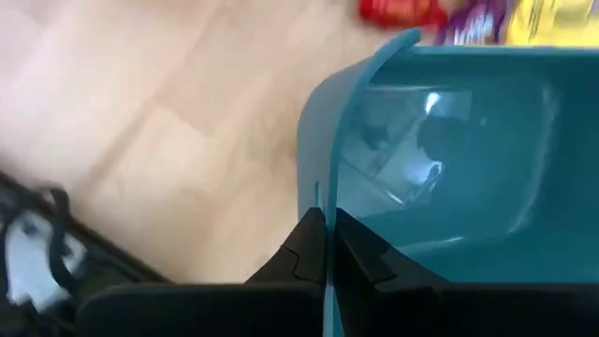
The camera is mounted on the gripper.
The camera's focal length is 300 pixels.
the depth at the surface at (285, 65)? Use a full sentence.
The surface at (285, 65) has a depth from the camera of 234 mm.

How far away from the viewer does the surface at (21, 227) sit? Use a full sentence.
The z-distance from the camera to the surface at (21, 227) is 224 mm.

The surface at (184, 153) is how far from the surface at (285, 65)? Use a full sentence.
The 3D distance between the surface at (285, 65) and the surface at (184, 153) comes to 107 mm.

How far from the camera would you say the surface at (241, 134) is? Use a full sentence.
The picture puts the surface at (241, 134) at a depth of 242 mm.

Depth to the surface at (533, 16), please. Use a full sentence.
The surface at (533, 16) appears at a camera distance of 219 mm.

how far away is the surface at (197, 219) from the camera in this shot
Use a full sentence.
The distance between the lens and the surface at (197, 219) is 251 mm.

